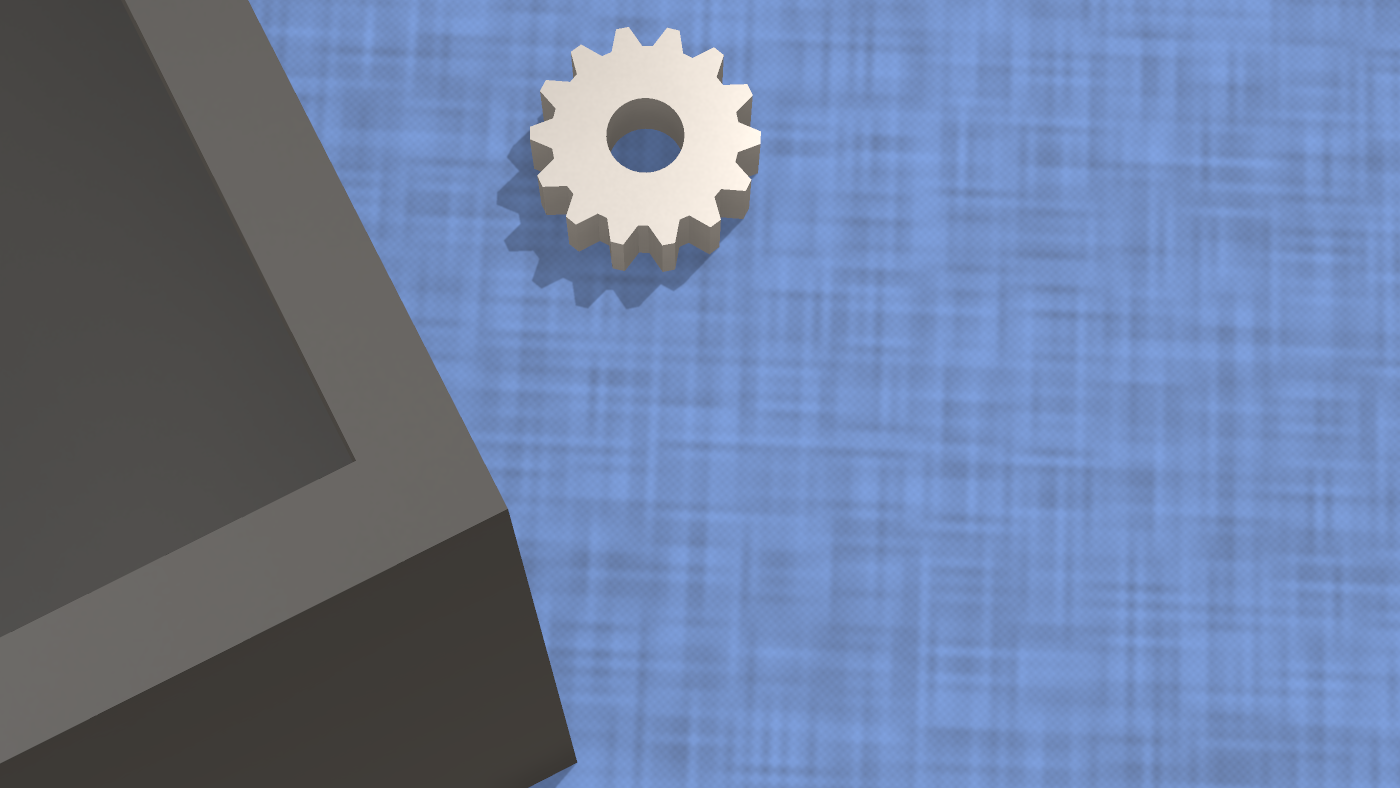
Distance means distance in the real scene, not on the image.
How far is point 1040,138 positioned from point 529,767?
0.466 ft

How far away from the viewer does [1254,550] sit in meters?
0.520

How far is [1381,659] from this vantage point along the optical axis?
51.6 centimetres

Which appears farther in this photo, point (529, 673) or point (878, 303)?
point (878, 303)

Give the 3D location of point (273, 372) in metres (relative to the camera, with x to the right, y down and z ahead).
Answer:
(-0.071, -0.004, 0.522)

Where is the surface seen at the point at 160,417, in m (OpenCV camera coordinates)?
(-0.090, 0.004, 0.521)

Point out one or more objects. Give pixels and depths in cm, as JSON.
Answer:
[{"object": "gear", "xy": [628, 106], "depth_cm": 52.2}]

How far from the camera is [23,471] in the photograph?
0.518 meters

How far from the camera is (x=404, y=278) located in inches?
20.84

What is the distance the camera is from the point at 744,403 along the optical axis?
525 mm

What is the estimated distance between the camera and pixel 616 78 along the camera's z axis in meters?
0.520

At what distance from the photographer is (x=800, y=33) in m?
0.540

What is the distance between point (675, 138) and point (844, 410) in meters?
0.055

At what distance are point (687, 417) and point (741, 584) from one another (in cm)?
3.0

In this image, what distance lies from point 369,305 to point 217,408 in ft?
0.739

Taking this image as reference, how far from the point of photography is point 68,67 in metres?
0.534

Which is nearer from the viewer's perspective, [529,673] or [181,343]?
[529,673]

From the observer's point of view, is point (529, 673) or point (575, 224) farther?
point (575, 224)
